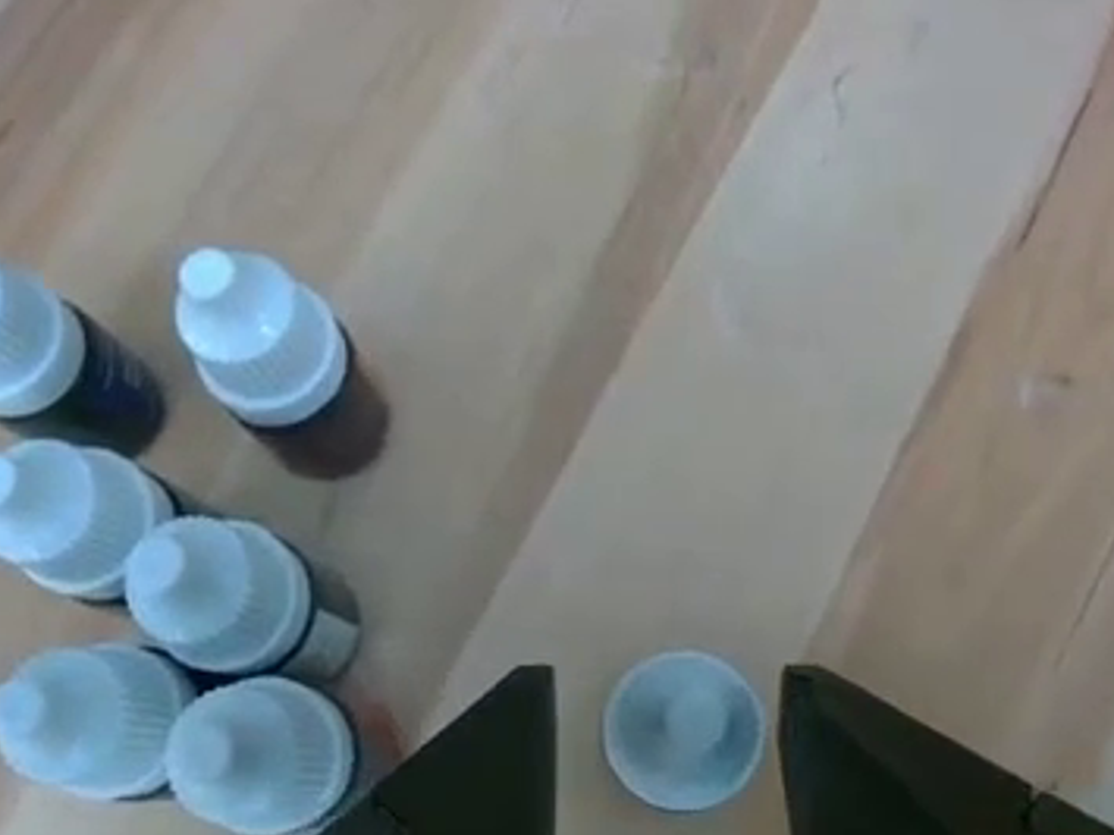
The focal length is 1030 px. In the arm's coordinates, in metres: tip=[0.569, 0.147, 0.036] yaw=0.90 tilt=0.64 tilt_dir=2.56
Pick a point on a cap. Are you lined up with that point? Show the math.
Cap: pixel (265, 754)
Where the gripper would land, going straight down: (687, 734)
Offset right in the picture ≈ -0.045 m
Offset up in the picture ≈ -0.003 m
Picture right, in the arm's axes = (cos(yaw), sin(yaw)) = (cos(0.90), sin(0.90)) = (0.622, 0.783)
Picture up, in the arm's axes = (-sin(yaw), cos(yaw)) = (-0.783, 0.622)
Move = offset right * picture right + offset up * picture up = -0.045 * (0.622, 0.783) + (-0.003) * (-0.783, 0.622) = (-0.026, -0.037) m
Target = tip + move = (0.569, 0.147) + (-0.026, -0.037) = (0.543, 0.110) m
Length of the move = sqrt((-0.026)^2 + (-0.037)^2) = 0.045 m
Lined up (within 0.02 m)? 0.045 >= 0.02, so no
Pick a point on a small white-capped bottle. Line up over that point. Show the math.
Small white-capped bottle: pixel (64, 503)
Where the gripper would land, going straight down: (687, 734)
Offset right in the picture ≈ -0.066 m
Offset up in the picture ≈ 0.023 m
Picture right, in the arm's axes = (cos(yaw), sin(yaw)) = (cos(0.90), sin(0.90)) = (0.622, 0.783)
Picture up, in the arm's axes = (-sin(yaw), cos(yaw)) = (-0.783, 0.622)
Move = offset right * picture right + offset up * picture up = -0.066 * (0.622, 0.783) + 0.023 * (-0.783, 0.622) = (-0.059, -0.037) m
Target = tip + move = (0.569, 0.147) + (-0.059, -0.037) = (0.510, 0.110) m
Length of the move = sqrt((-0.059)^2 + (-0.037)^2) = 0.070 m
Already lined up (within 0.02 m)? 0.070 >= 0.02, so no
